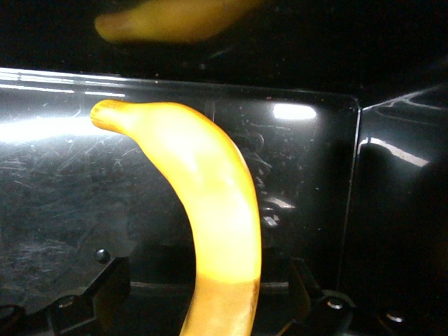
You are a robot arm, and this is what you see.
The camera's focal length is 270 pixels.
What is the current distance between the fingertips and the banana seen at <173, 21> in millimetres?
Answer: 135 millimetres
